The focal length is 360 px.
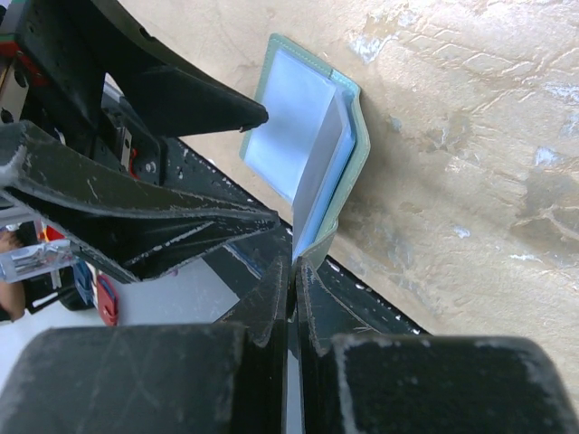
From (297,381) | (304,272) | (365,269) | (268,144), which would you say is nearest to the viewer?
(304,272)

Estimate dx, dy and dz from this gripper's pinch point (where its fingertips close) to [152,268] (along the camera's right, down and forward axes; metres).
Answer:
(-0.073, 0.006, 0.032)

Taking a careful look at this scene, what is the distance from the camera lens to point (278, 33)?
0.808ft

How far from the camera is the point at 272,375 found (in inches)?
1.93

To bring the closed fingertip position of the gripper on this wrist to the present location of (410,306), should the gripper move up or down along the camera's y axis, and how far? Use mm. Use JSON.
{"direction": "down", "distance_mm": 36}

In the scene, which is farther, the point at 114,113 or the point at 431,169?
the point at 114,113

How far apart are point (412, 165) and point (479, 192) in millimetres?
39

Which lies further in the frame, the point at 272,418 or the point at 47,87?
the point at 47,87

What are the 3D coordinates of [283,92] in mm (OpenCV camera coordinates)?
(-9, -90, 245)

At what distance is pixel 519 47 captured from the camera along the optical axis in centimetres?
15.3

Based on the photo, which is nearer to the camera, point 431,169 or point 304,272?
point 304,272

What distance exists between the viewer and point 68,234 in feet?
0.420

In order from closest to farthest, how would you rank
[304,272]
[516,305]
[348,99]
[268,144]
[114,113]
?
[304,272]
[516,305]
[348,99]
[268,144]
[114,113]

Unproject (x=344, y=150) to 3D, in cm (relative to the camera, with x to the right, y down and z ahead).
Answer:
(2.2, -3.4, 16.7)

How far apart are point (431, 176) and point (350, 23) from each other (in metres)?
0.101

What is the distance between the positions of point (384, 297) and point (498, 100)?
137mm

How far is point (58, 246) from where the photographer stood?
0.693m

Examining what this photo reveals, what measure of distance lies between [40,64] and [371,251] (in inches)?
7.81

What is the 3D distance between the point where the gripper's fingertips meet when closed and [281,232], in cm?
14.7

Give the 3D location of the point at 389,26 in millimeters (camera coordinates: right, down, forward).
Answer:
(50, -106, 190)

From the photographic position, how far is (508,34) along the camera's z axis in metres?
0.154

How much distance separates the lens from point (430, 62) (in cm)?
18.0

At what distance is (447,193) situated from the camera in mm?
192

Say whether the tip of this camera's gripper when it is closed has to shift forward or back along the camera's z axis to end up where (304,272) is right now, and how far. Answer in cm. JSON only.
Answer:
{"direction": "back", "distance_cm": 2.7}

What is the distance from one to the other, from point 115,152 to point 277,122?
11.0 cm

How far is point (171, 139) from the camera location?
15.43 inches

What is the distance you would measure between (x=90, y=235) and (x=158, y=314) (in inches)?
17.99
